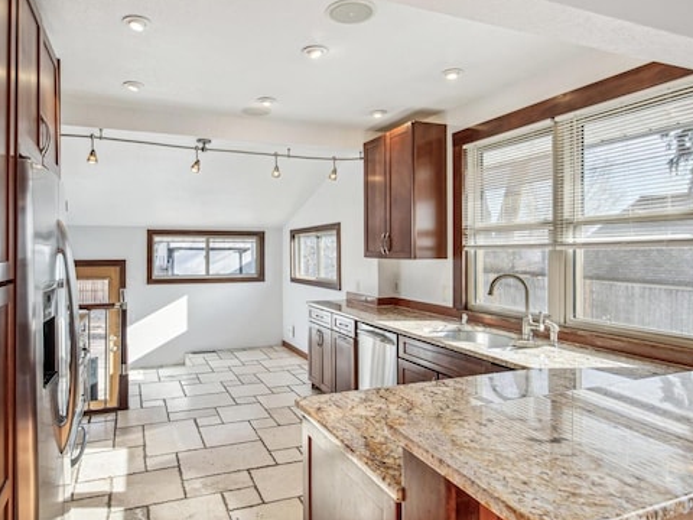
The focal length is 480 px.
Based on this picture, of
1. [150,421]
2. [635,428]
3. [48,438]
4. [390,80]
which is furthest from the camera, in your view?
[150,421]

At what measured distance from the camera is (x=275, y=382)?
17.8 feet

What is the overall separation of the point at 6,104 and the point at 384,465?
1.42 meters

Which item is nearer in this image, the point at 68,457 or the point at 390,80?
the point at 68,457

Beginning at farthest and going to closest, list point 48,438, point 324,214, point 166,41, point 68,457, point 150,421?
1. point 324,214
2. point 150,421
3. point 166,41
4. point 68,457
5. point 48,438

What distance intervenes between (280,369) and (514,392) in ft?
14.6

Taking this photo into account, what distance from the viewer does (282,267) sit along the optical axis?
724 cm

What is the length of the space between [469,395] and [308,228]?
15.8ft

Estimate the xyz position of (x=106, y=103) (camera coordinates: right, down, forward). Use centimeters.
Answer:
(-175, -114, 340)

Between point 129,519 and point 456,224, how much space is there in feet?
9.63

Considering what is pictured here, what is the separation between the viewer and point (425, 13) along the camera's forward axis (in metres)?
2.20

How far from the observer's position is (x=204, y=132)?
377 cm

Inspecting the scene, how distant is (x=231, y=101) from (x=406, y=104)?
4.27ft

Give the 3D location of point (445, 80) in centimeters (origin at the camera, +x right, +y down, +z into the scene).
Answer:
(63, -115, 313)

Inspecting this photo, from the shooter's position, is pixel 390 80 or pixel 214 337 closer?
pixel 390 80

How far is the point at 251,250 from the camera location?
7.20 meters

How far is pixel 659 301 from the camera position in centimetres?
255

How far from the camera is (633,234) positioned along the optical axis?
2.63 metres

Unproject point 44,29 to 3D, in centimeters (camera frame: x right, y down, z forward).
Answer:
(-129, -98, 197)

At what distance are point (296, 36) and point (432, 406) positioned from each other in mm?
1863

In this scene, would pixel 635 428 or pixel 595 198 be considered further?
pixel 595 198

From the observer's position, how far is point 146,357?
6302mm

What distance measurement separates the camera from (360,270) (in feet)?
16.8
